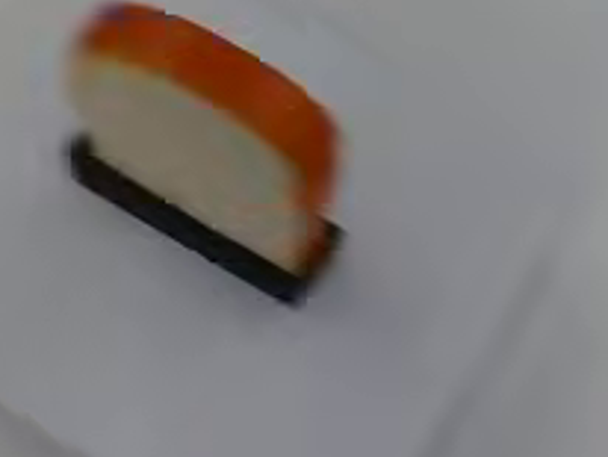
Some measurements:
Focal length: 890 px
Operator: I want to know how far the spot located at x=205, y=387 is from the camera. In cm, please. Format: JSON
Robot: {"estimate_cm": 33.6}
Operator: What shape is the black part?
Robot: A long, narrow strip
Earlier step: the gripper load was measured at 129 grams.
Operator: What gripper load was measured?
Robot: The measured gripper load was 129 grams.
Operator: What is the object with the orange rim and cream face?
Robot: Looks like a slice of bread, maybe a toy
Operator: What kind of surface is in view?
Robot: A plain, pale grey surface
